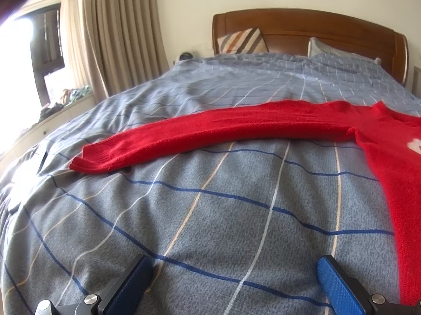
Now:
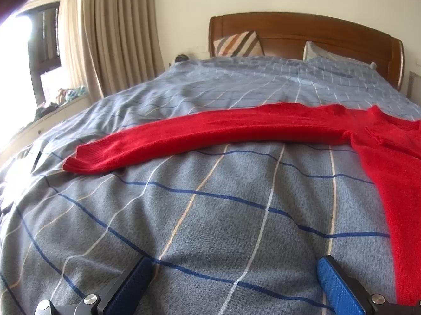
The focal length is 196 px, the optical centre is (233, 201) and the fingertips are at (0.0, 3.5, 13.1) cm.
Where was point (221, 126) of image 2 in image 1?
[225, 124]
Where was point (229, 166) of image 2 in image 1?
[233, 164]
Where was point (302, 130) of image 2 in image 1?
[306, 127]
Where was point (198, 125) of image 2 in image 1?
[203, 123]
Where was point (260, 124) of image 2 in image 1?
[264, 121]
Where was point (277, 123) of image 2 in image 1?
[282, 120]
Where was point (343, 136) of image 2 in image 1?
[348, 133]
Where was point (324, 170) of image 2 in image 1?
[329, 167]
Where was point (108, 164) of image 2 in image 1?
[114, 163]
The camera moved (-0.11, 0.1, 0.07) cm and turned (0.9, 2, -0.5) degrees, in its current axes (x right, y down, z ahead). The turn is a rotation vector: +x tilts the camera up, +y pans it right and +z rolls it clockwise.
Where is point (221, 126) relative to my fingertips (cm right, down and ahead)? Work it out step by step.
In image 1: (225, 124)
Lens distortion: small
With the camera's turn undone = (225, 124) rotated by (-0.9, -2, 0.5) degrees = (219, 127)
Parallax in x = 219 - 221 = -2 px, too small to triangulate
Depth by eye ≈ 18.0 cm
Right of the camera ≈ -1.2 cm
Down from the camera ≈ -7.3 cm
Offset = (right, down, depth) - fingertips = (-1.2, -7.3, 18.0) - (0.0, 3.5, 13.1) = (-1.2, -10.8, 4.9) cm
Between the fingers? no
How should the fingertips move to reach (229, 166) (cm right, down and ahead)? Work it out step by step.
In image 1: (233, 164)
Lens distortion: small
With the camera's turn undone = (233, 164) rotated by (-0.9, -2, 0.5) degrees = (226, 167)
Parallax in x = 226 - 229 = -3 px, too small to triangulate
Depth by eye ≈ 14.9 cm
Right of the camera = (x - centre x) · depth / focal length = (229 - 233) · 14.9 / 196 = -0.3 cm
Down from the camera = (y - centre y) · depth / focal length = (166 - 201) · 14.9 / 196 = -2.7 cm
Offset = (right, down, depth) - fingertips = (-0.3, -2.7, 14.9) - (0.0, 3.5, 13.1) = (-0.3, -6.2, 1.8) cm
Between the fingers? no
